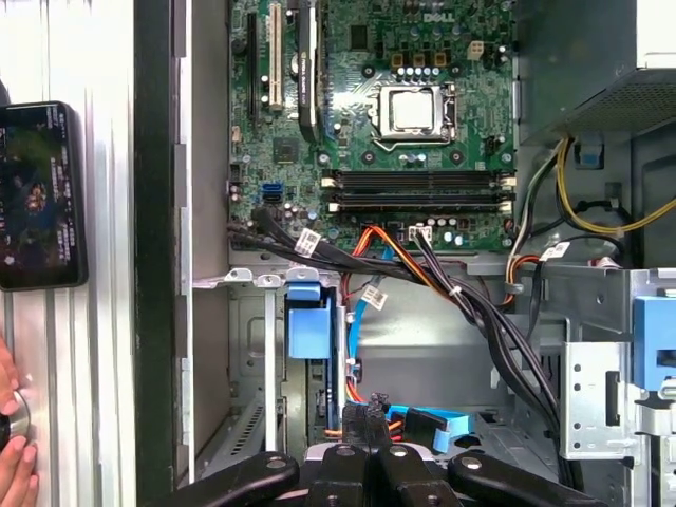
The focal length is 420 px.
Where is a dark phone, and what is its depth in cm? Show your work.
Location: (39, 196)
Endpoints: (43, 102), (43, 287)
Size in the image = 287 - 102 = 185 px
Actual size: about 16.4 cm
Depth = focal length * actual size / size in the image = 420 * 16.4 / 185 = 37.2 cm
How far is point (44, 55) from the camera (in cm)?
38.0
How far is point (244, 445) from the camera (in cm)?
28.1
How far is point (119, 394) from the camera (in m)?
0.383
